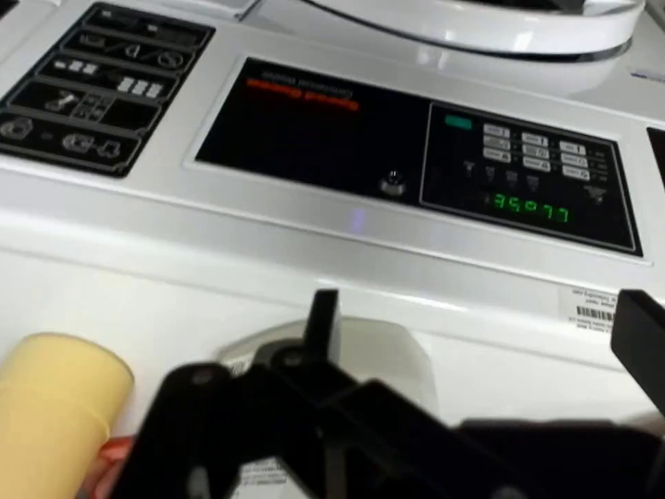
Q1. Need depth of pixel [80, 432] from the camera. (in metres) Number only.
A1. 0.396

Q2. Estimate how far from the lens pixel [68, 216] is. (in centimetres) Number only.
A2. 33.3

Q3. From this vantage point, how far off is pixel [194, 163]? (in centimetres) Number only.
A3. 36.7

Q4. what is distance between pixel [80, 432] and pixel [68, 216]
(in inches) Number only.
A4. 6.7

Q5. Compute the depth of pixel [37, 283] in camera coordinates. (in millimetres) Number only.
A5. 378

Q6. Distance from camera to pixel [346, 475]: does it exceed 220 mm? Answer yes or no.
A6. no

